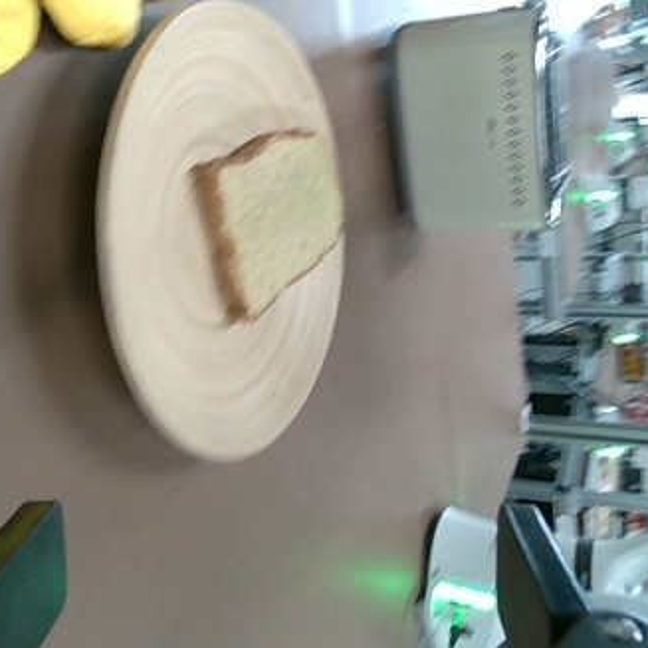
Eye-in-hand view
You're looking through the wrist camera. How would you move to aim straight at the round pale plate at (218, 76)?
left 2.5 inches, up 6.1 inches
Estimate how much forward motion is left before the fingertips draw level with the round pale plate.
14.4 inches
